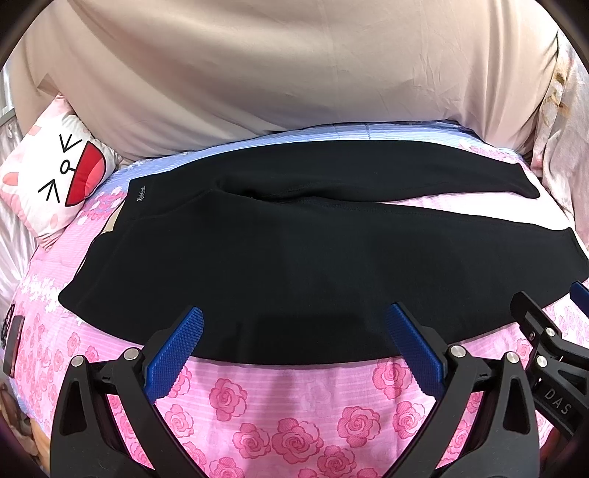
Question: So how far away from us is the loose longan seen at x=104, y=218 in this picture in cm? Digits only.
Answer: not in view

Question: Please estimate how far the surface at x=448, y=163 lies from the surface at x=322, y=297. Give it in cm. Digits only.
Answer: 36.5

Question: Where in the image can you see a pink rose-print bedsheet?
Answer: x=295, y=423

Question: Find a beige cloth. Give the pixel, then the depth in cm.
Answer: x=295, y=74, 33.4 cm

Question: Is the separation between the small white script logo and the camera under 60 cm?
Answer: yep

